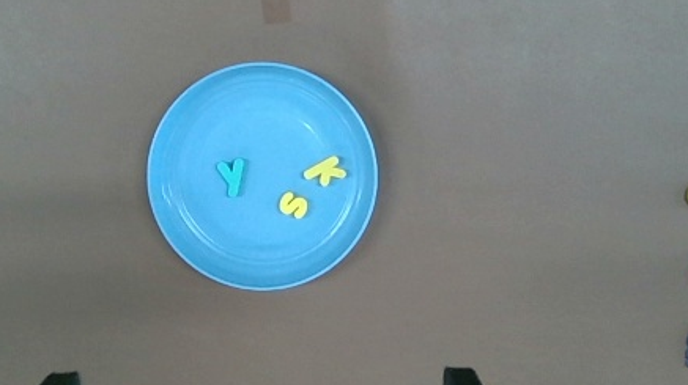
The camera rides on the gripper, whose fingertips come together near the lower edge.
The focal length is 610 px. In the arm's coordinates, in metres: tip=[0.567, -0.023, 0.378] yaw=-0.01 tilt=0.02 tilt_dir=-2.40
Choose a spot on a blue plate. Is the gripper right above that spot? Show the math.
Blue plate: pixel (262, 106)
Going straight down, the gripper lands at: (300, 177)
Gap right in the picture ~ -0.033 m
Gap up in the picture ~ 0.064 m
Picture right, in the arm's axes = (cos(yaw), sin(yaw)) = (cos(-0.01), sin(-0.01)) = (1.000, -0.010)
Picture up, in the arm's axes = (-sin(yaw), cos(yaw)) = (0.010, 1.000)
Move = gap right * picture right + gap up * picture up = -0.033 * (1.000, -0.010) + 0.064 * (0.010, 1.000) = (-0.032, 0.064) m
New position = tip + move = (0.567, -0.023) + (-0.032, 0.064) = (0.535, 0.041) m
Length of the move = sqrt((-0.032)**2 + 0.064**2) = 0.072 m
Lined up (within 0.02 m)? 0.072 >= 0.02, so no
